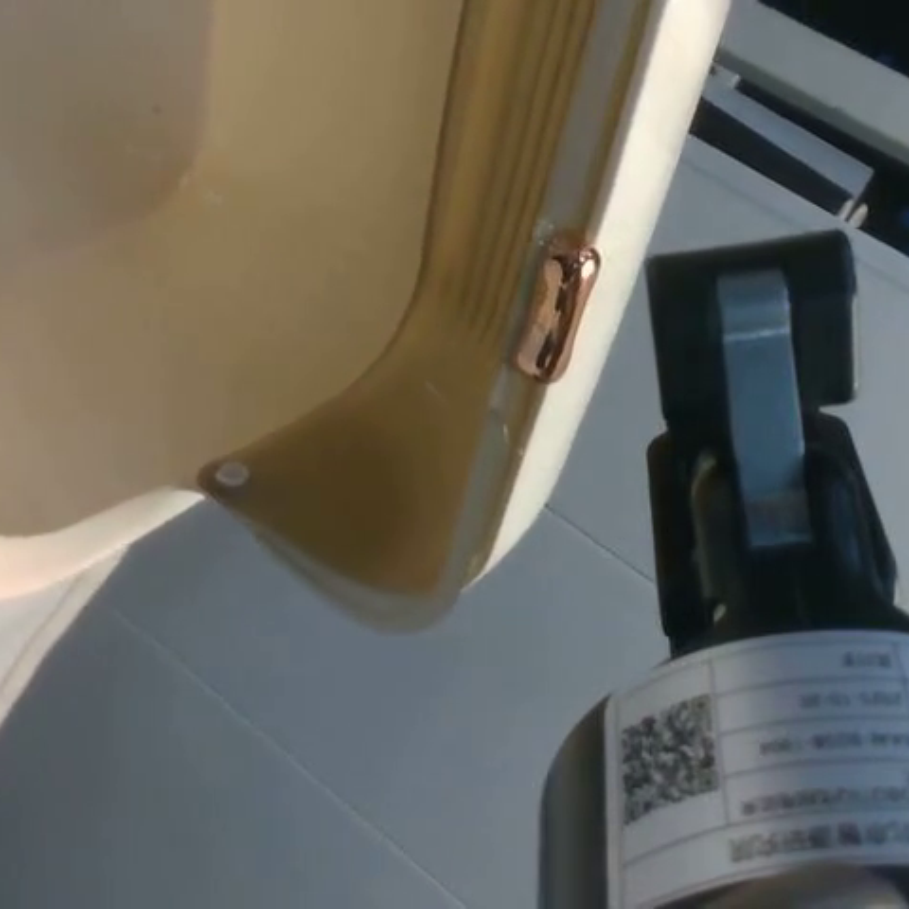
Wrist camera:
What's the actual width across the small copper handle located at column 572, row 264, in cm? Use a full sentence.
The span of the small copper handle located at column 572, row 264 from edge to edge is 1.3 cm.
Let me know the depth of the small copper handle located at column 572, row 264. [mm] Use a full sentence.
Relative to the camera, the small copper handle located at column 572, row 264 sits at a depth of 286 mm.
